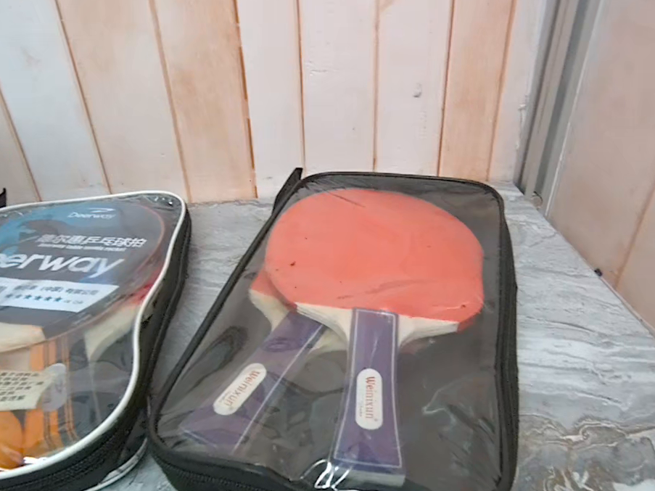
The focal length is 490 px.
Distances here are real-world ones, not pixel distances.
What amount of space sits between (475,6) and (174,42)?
0.265 meters

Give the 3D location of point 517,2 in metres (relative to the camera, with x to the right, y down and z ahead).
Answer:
(0.173, -0.201, 0.461)

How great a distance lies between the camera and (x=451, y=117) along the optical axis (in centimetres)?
49.8

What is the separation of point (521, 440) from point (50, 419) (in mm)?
223

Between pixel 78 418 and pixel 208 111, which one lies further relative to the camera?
pixel 208 111

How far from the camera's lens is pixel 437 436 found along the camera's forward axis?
0.677ft

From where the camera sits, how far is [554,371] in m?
0.267

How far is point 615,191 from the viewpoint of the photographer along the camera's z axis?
40.5cm

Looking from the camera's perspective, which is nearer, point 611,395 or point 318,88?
point 611,395

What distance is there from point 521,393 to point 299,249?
166 millimetres

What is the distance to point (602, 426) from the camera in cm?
23.3

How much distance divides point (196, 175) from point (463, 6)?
28.5cm

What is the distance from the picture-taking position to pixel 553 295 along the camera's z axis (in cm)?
32.6

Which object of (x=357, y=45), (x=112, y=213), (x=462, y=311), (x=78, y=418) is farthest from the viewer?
(x=357, y=45)

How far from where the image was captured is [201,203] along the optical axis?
19.90 inches

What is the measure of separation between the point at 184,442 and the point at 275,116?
0.330 metres

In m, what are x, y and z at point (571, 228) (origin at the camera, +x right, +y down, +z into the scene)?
(0.240, -0.014, 0.469)

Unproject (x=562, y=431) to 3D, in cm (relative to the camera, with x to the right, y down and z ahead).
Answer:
(12.0, 8.9, 23.2)

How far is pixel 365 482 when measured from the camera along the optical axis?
18.8 centimetres

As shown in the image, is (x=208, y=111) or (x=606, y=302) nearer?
(x=606, y=302)

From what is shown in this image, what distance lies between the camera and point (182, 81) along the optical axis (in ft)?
1.509

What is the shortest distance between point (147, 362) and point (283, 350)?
71mm

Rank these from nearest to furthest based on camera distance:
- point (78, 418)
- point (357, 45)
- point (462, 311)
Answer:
point (78, 418) < point (462, 311) < point (357, 45)
